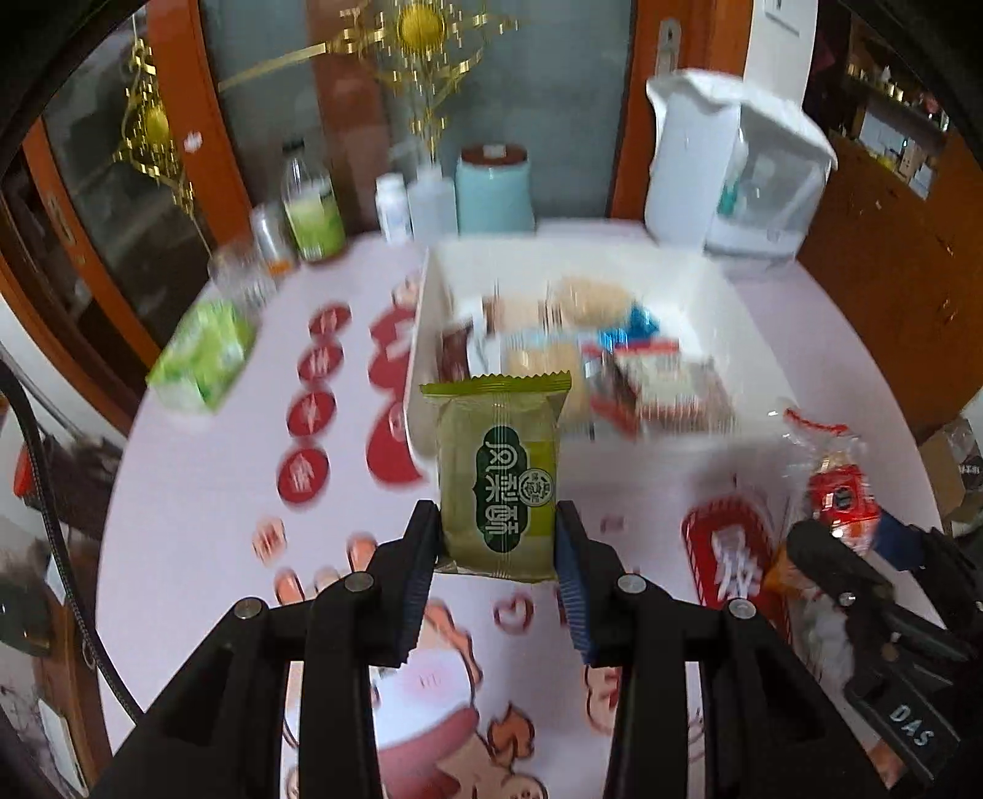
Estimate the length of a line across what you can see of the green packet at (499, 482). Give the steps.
Actual size ≈ 5.7 cm
Edges: (495, 375), (504, 578)
Size in the image = √((504 - 495)² + (578 - 375)²) = 203 px
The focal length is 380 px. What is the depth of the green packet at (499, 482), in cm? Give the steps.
Depth = focal length × actual size / size in the image = 380 × 5.7 / 203 = 10.7 cm
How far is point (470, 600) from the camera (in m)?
0.26
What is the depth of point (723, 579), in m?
0.26
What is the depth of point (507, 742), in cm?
19.8
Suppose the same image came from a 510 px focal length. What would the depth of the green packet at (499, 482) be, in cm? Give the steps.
Depth = focal length × actual size / size in the image = 510 × 5.7 / 203 = 14.3 cm
